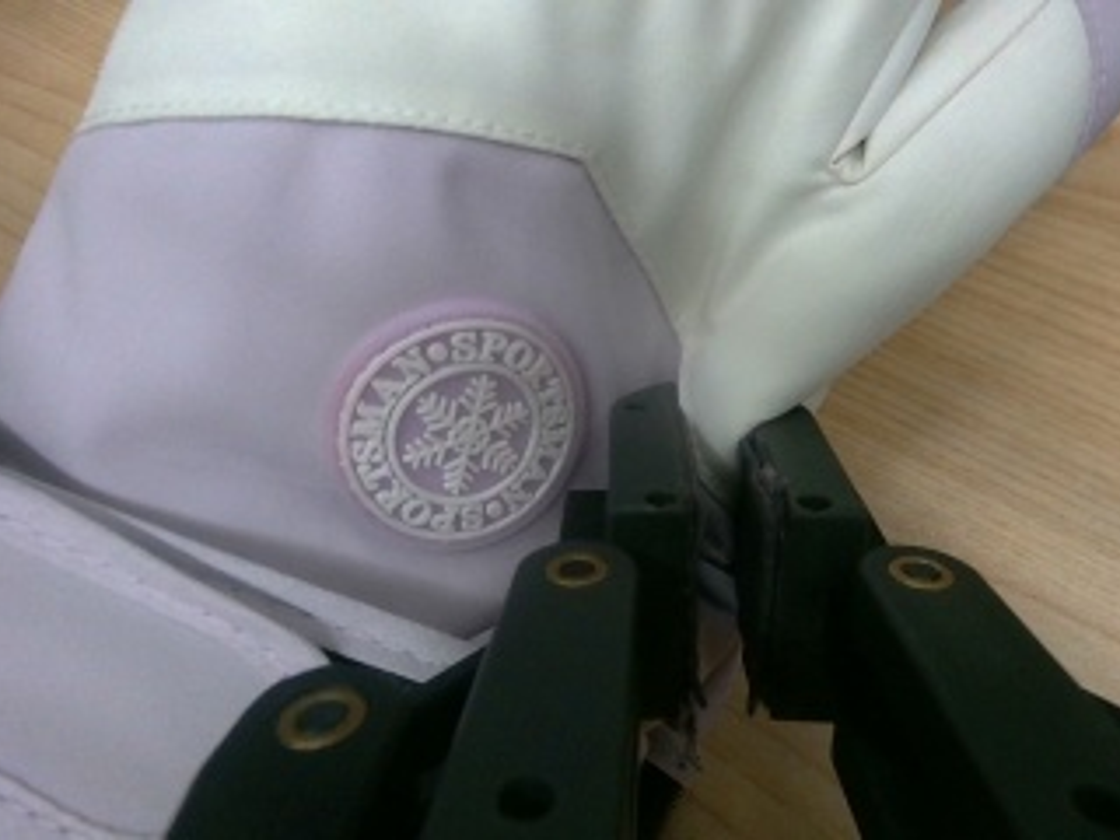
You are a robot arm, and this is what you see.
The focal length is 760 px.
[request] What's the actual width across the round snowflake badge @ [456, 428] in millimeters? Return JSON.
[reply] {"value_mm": 26}
